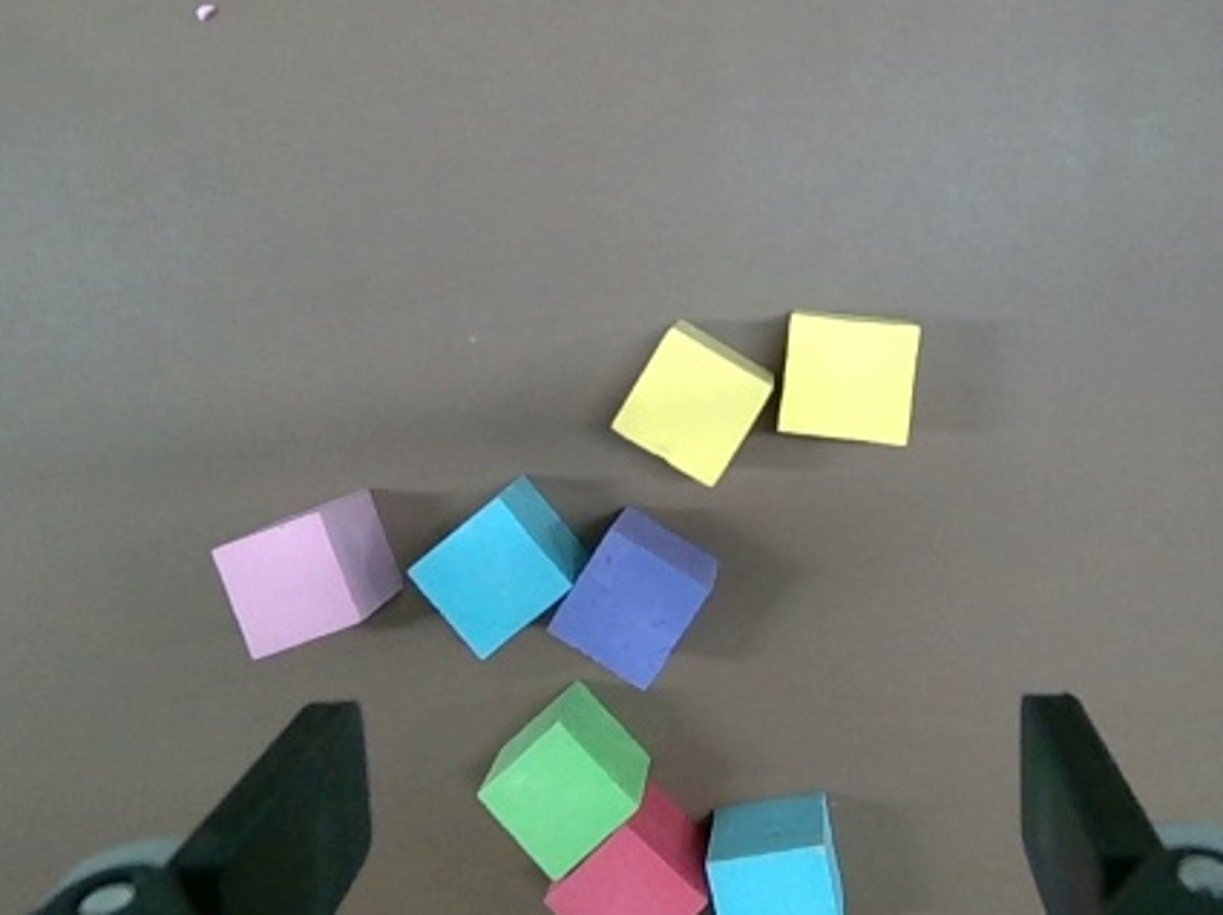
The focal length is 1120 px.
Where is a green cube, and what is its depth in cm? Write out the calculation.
Location: (568, 778)
Edges: (509, 833), (622, 731)
Size in pixels = √((622 - 509)² + (833 - 731)²) = 152 px
Real size ≈ 7.5 cm
Depth = focal length · real size / size in pixels = 1120 · 7.5 / 152 = 55.3 cm
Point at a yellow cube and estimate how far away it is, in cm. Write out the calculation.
Location: (689, 415)
Edges: (662, 457), (727, 348)
Size in pixels = √((727 - 662)² + (457 - 348)²) = 127 px
Real size ≈ 6.2 cm
Depth = focal length · real size / size in pixels = 1120 · 6.2 / 127 = 54.7 cm
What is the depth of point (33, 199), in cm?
61.3
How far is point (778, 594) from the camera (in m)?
0.611
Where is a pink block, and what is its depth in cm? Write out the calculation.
Location: (306, 576)
Edges: (231, 606), (387, 546)
Size in pixels = √((387 - 231)² + (606 - 546)²) = 167 px
Real size ≈ 8.1 cm
Depth = focal length · real size / size in pixels = 1120 · 8.1 / 167 = 54.3 cm
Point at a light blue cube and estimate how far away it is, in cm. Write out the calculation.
Location: (510, 562)
Edges: (444, 615), (561, 521)
Size in pixels = √((561 - 444)² + (615 - 521)²) = 150 px
Real size ≈ 7.4 cm
Depth = focal length · real size / size in pixels = 1120 · 7.4 / 150 = 55.3 cm
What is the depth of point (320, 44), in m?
0.606
